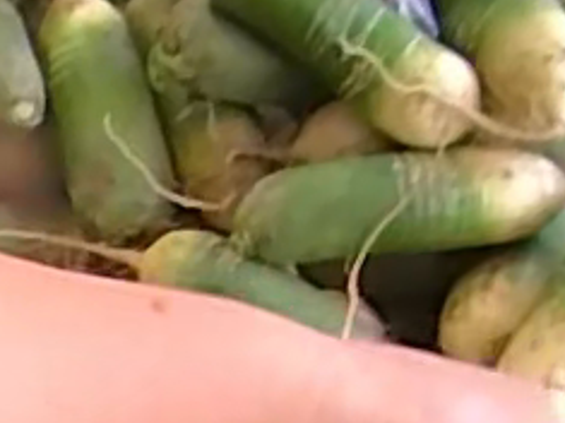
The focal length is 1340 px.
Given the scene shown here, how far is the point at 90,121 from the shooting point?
2.548 feet

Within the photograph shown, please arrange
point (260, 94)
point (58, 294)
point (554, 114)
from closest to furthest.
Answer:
1. point (58, 294)
2. point (554, 114)
3. point (260, 94)

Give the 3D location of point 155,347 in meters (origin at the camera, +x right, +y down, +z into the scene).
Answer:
(-0.028, 0.030, 0.296)

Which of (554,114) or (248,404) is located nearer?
(248,404)

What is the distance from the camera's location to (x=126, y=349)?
0.292 metres

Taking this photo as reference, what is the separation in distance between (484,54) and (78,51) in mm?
235

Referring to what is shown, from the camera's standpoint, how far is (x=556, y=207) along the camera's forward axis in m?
0.746

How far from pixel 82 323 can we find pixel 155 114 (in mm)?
525

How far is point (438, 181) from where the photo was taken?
0.725 m

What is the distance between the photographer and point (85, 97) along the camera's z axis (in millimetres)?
779

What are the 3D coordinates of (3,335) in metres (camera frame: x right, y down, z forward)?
(-0.058, 0.026, 0.278)

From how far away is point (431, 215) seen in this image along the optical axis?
0.721m

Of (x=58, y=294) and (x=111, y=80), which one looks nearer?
(x=58, y=294)

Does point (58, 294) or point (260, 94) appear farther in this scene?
point (260, 94)

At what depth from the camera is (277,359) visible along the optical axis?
30.8 centimetres

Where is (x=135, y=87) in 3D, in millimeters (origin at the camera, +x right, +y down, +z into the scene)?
(-87, -74, 793)

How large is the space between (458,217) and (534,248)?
6.0 cm

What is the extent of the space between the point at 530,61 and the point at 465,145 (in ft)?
0.192

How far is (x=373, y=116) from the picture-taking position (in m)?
0.729

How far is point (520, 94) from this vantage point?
28.62 inches

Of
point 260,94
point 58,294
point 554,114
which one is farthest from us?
point 260,94

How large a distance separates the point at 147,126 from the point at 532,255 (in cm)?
23.5

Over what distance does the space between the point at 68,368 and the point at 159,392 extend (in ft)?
0.072
